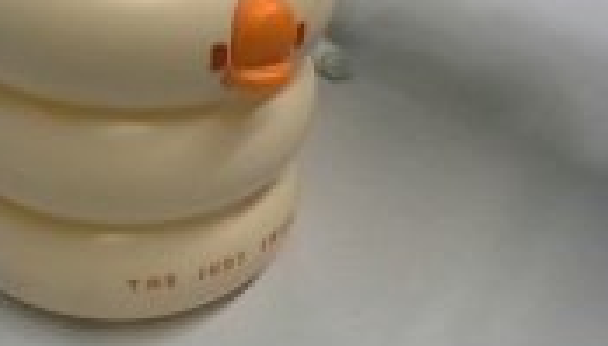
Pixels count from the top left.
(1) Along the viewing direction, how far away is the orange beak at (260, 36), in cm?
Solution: From where the picture was taken, the orange beak at (260, 36) is about 16 cm away.
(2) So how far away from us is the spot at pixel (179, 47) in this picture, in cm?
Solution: The camera sees the spot at pixel (179, 47) at a depth of 15 cm.
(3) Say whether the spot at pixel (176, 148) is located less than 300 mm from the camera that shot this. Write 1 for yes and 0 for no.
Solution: 1
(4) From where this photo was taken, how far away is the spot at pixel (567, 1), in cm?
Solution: The spot at pixel (567, 1) appears at a camera distance of 44 cm.
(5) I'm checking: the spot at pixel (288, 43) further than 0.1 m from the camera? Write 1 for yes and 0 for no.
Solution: 1
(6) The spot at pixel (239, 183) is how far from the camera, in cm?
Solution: Relative to the camera, the spot at pixel (239, 183) sits at a depth of 18 cm.
